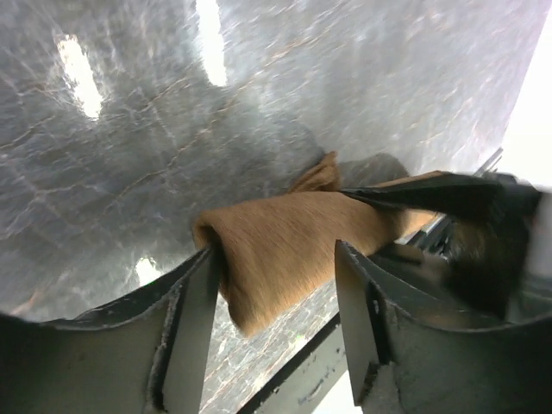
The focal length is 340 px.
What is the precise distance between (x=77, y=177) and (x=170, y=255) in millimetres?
55

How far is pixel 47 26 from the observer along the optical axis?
9.0 cm

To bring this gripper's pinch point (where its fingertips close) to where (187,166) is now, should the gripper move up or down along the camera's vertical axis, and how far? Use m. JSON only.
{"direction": "up", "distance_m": 0.036}

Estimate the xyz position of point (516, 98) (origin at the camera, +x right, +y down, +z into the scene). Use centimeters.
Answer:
(42.5, -19.8, 60.3)

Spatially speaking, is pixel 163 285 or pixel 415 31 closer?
pixel 163 285

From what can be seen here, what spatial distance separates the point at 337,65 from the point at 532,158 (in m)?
0.67

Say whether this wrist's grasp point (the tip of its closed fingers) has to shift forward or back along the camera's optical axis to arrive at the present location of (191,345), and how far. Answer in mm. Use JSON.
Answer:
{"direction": "back", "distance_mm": 48}

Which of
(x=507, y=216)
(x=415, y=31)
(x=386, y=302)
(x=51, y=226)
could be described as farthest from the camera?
(x=415, y=31)

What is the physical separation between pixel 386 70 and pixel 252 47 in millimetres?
125

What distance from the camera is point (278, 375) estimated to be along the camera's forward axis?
288 millimetres

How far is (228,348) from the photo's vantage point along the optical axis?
214 mm

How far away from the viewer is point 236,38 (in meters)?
0.14

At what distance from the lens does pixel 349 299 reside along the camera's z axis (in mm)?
118

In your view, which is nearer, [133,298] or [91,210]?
[133,298]

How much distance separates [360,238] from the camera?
188 millimetres

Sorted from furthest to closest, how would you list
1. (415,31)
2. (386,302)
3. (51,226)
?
(415,31), (51,226), (386,302)

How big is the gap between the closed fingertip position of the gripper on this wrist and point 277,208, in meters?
0.02

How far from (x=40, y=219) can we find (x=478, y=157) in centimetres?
60.0

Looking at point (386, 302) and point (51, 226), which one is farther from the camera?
point (51, 226)

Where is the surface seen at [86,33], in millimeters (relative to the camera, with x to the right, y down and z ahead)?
(-56, -51, 97)

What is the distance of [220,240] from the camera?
14.3 cm

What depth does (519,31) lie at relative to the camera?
1.469 feet

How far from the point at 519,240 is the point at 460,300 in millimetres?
38

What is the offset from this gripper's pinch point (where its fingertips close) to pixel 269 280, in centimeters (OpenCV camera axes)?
(-0.3, 1.2, -0.6)

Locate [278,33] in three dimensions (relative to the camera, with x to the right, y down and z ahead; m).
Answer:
(-0.001, -0.078, 0.149)

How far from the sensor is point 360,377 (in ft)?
0.34

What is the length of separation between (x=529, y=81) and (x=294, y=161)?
646 mm
